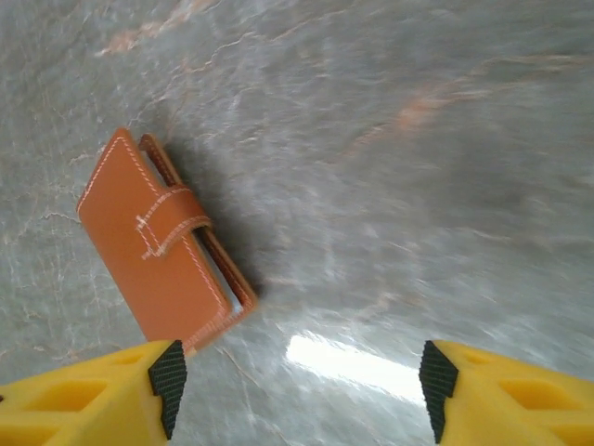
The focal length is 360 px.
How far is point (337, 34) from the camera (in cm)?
14.4
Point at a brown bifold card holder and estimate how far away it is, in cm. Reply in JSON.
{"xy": [147, 225], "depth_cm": 16.8}
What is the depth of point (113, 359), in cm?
7.9
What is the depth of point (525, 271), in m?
0.124
